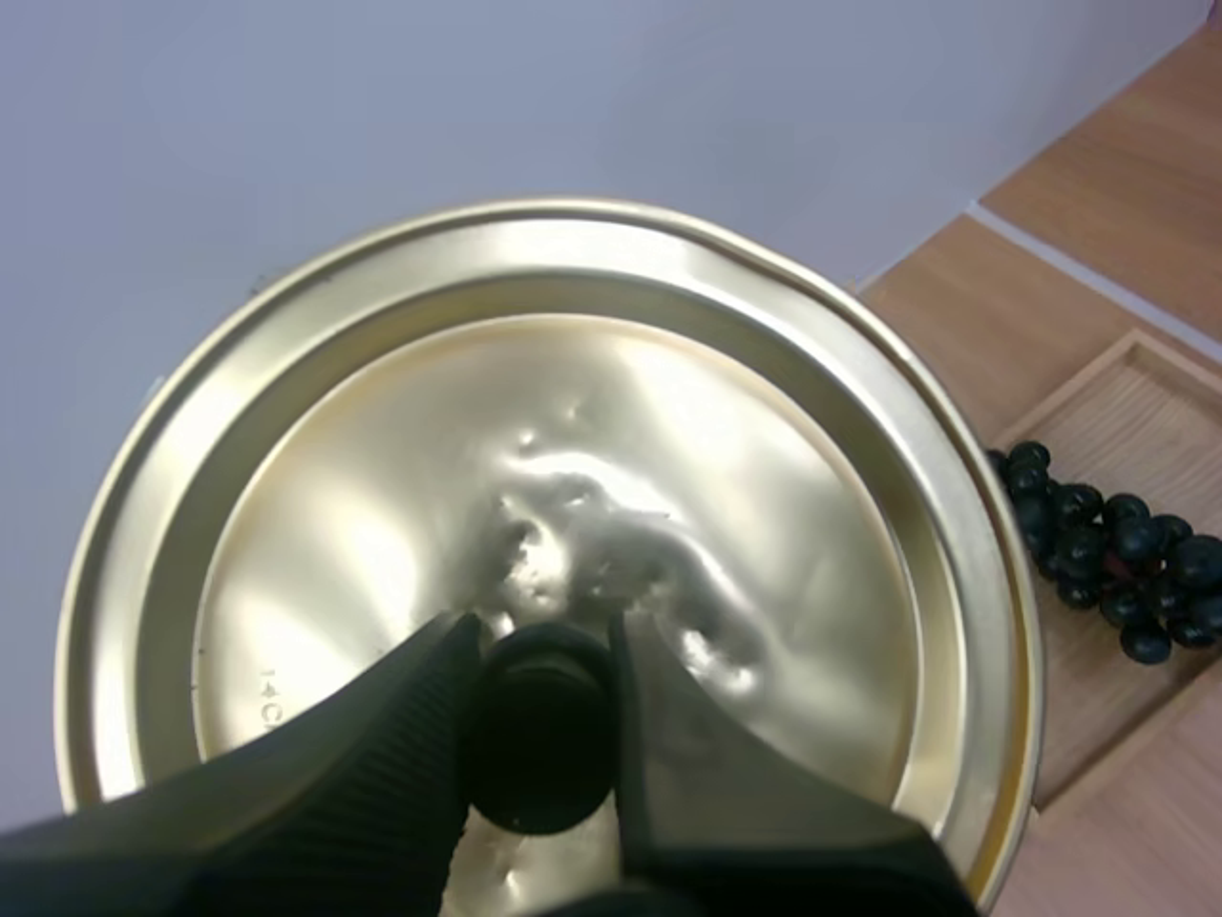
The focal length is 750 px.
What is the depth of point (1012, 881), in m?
0.359
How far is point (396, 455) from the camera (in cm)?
14.5
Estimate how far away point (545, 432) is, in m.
0.146
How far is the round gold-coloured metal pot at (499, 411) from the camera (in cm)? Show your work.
Physical span ≈ 16.9 cm
Edge pixels: (105, 479), (1026, 577)
Span in the image = √((1026 − 105)² + (577 − 479)²) = 926 px
Depth = focal length × physical span / span in the image = 750 × 16.9 / 926 = 13.7 cm
